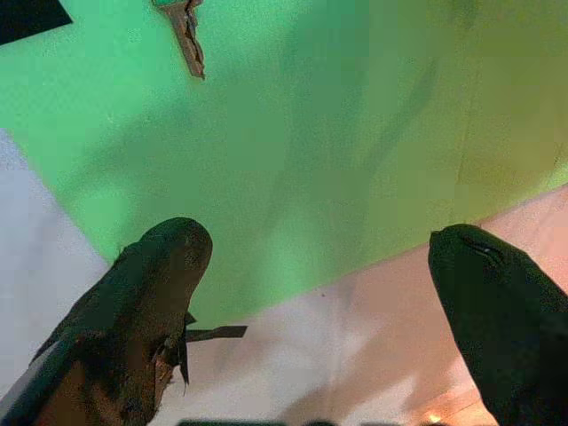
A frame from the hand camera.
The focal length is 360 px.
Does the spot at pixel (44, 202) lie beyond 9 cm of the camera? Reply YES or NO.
YES.
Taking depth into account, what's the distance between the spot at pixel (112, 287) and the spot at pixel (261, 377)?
34.6 cm.
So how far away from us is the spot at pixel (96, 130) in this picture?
18.1 cm.
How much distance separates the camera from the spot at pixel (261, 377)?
37.4 cm.
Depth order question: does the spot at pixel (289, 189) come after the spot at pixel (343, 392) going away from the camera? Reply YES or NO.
NO.
